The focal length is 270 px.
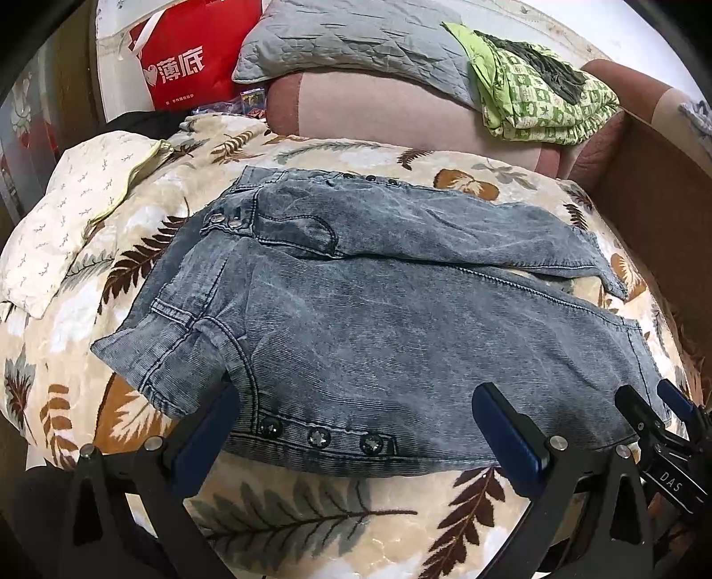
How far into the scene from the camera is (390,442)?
6.10 inches

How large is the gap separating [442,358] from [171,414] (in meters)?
0.208

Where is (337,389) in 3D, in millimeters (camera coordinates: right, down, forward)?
(-11, 57, 178)

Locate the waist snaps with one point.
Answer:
(318, 438)

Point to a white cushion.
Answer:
(67, 214)

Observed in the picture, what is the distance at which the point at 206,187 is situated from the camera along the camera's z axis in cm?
35.6

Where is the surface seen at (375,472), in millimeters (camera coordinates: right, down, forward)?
(13, 104, 147)

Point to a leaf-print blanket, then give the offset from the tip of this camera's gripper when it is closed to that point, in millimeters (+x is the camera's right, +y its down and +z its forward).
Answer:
(311, 503), offset (-27, 93, 9)

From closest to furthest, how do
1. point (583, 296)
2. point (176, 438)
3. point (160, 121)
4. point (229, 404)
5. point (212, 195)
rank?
point (176, 438) < point (229, 404) < point (583, 296) < point (212, 195) < point (160, 121)

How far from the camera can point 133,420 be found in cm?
14.7

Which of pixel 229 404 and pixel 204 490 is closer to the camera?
pixel 229 404

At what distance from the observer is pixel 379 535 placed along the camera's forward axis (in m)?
0.131

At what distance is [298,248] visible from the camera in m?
0.254

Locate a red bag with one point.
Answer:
(187, 63)

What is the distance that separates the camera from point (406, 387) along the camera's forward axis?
0.615 ft

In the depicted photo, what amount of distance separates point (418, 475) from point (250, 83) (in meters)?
0.800

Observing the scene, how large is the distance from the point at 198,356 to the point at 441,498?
196 millimetres

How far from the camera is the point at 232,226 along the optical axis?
25.9 centimetres

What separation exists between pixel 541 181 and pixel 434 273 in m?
0.527

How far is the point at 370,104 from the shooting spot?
0.513 m

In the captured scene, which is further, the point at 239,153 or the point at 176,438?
the point at 239,153
